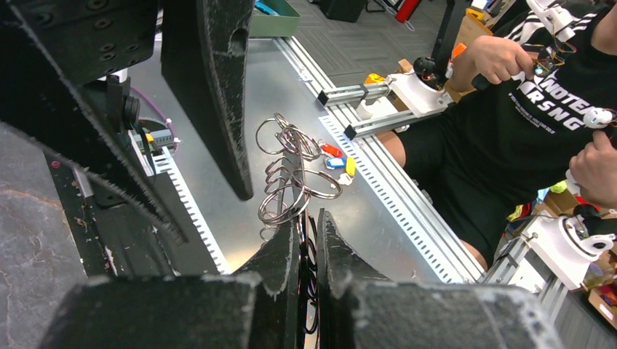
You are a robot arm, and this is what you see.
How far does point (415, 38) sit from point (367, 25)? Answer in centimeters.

about 73.3 centimeters

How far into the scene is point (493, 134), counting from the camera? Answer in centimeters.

about 84.3 centimeters

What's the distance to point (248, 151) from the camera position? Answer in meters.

about 0.578 meters

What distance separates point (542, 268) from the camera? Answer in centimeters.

about 73.7 centimeters

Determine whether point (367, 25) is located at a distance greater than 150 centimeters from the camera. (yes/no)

yes

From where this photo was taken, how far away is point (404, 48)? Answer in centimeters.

about 330.6 centimeters

